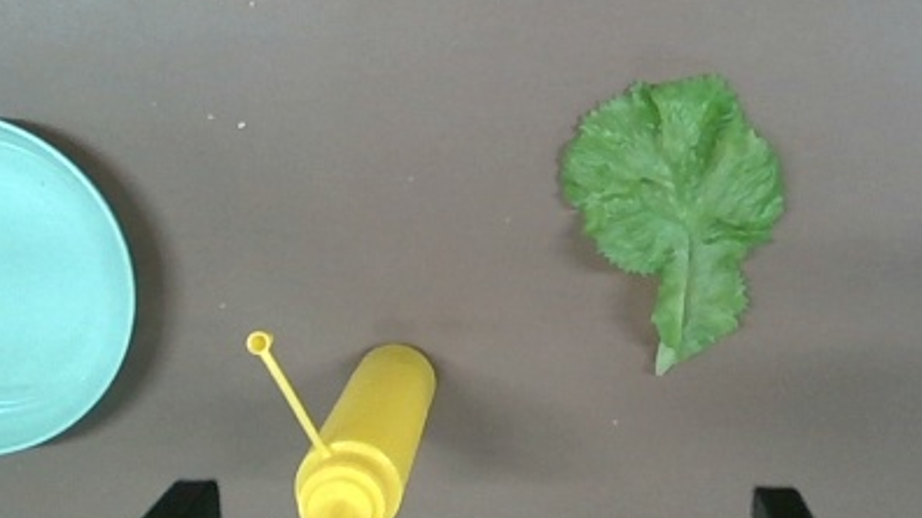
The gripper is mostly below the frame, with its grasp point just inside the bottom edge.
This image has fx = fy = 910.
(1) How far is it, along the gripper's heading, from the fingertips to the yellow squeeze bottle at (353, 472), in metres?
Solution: Along where the gripper points, the separation between its tips and the yellow squeeze bottle at (353, 472) is 0.21m.
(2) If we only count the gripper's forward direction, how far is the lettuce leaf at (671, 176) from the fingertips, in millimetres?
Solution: Moving straight along its axis, the tool tip reaches the level of the lettuce leaf at (671, 176) after 349mm.
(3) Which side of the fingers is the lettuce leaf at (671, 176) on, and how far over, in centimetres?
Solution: The arm's lateral step to align the jaws with the lettuce leaf at (671, 176) is 8cm right.
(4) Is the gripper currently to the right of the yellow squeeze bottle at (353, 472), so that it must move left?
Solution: yes
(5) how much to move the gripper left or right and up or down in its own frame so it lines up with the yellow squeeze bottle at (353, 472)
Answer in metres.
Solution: To line the gripper up with the yellow squeeze bottle at (353, 472) in its own frame, it should move 0.07m left and 0.09m down.
